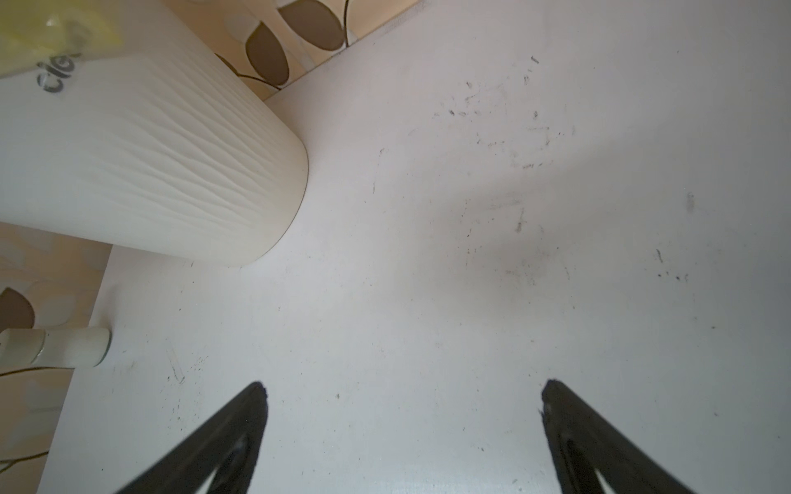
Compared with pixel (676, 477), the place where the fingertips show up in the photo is higher.
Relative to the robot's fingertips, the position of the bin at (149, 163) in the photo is higher.
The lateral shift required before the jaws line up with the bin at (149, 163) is 22 cm to the left.
